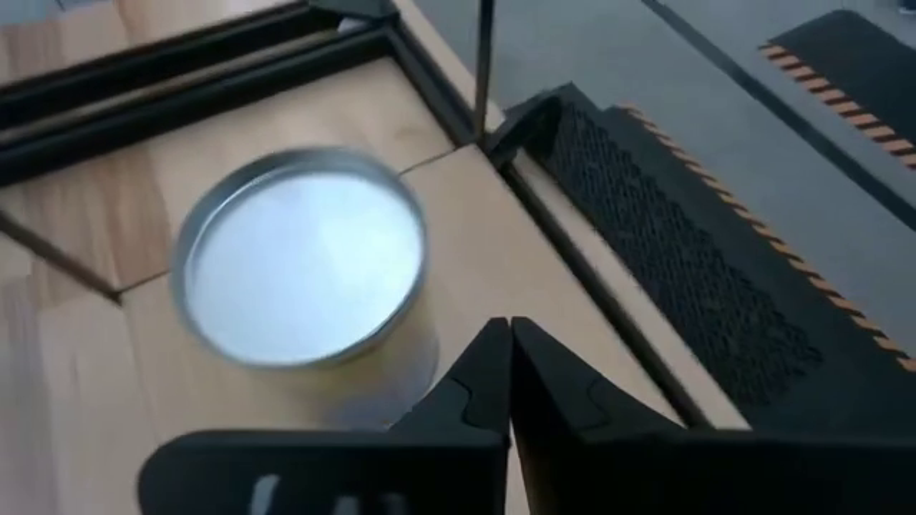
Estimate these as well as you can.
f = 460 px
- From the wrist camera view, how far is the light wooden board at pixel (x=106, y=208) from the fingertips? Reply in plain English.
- Distance from the fingertips to the light wooden board at pixel (x=106, y=208): 30.8 cm.
